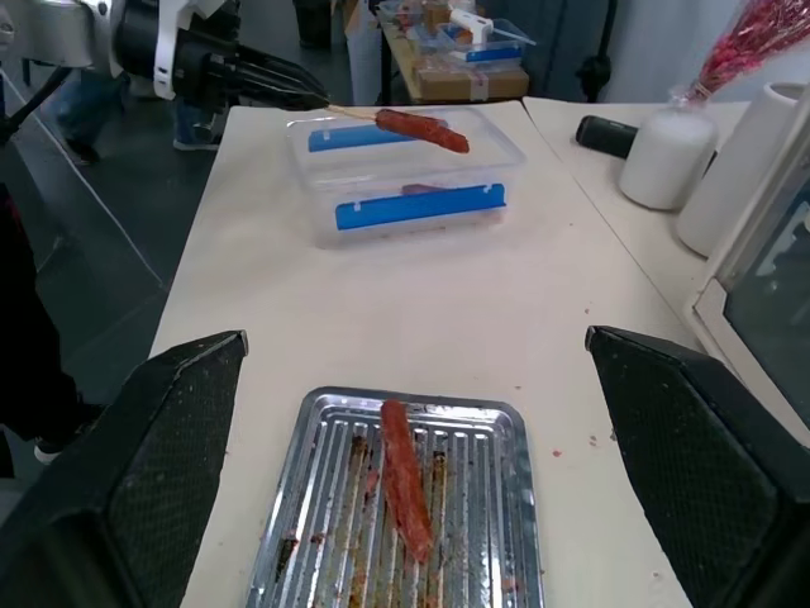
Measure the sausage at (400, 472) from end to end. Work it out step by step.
Actual span ≈ 9.0 cm
Endpoints: (385, 402), (419, 561)
Apparent span = √((419 − 385)² + (561 − 402)²) = 163 px
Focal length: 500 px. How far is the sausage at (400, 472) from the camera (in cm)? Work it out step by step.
Distance from the camera = focal length × actual span / apparent span = 500 × 9.0 / 163 = 27.6 cm
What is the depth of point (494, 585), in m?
0.246
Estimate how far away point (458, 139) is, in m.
0.422
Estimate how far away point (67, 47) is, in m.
0.306
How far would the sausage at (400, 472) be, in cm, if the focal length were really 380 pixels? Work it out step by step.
Distance from the camera = focal length × actual span / apparent span = 380 × 9.0 / 163 = 21.0 cm
